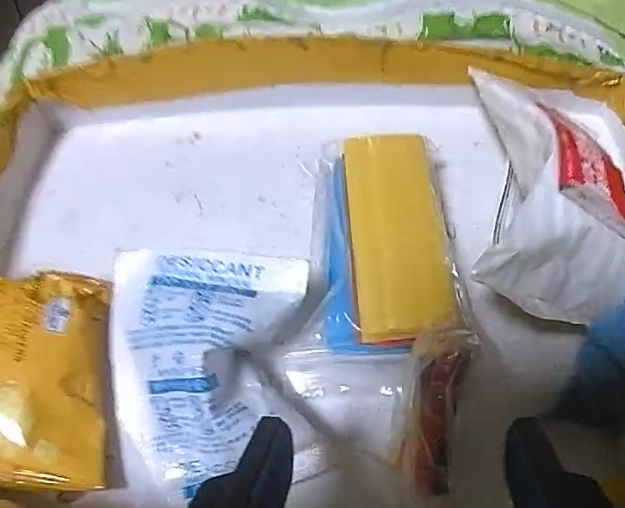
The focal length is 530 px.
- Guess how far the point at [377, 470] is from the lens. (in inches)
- approx. 6.1in
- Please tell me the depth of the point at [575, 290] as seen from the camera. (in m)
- approx. 0.158m
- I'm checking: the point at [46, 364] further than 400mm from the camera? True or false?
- false
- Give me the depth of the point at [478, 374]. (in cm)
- approx. 17.2cm
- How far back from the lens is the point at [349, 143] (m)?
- approx. 0.201m
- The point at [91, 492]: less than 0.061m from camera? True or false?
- false
